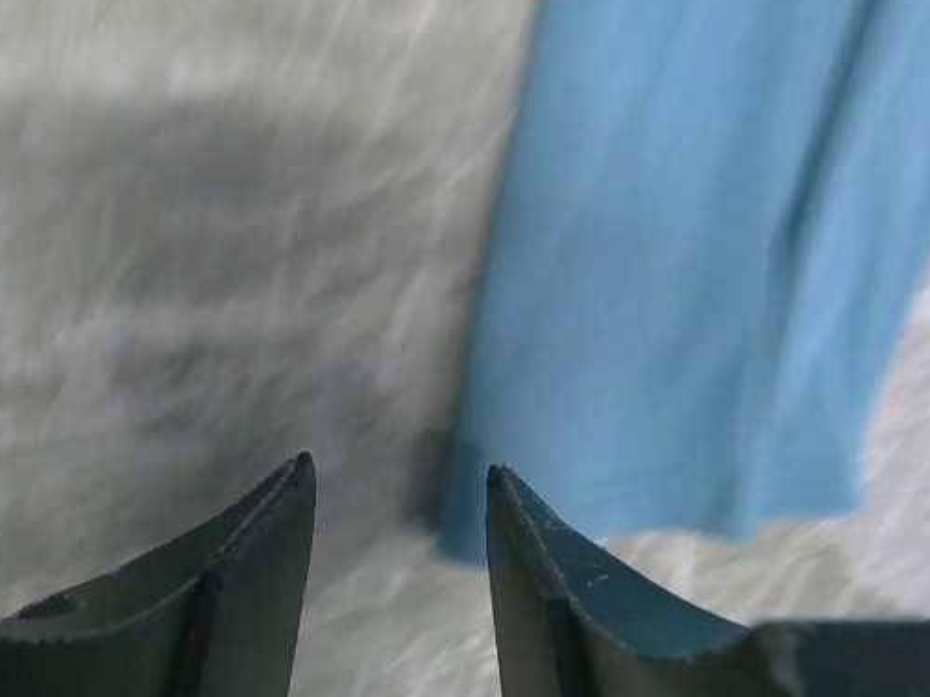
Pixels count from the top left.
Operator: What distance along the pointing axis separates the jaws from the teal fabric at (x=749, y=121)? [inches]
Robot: 3.7 inches along the approach axis.
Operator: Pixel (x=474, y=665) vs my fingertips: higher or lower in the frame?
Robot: Pixel (x=474, y=665) is lower in the frame.
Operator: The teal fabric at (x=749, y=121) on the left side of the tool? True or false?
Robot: False.
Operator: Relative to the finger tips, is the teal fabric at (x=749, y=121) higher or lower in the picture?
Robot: The teal fabric at (x=749, y=121) is higher in the picture.
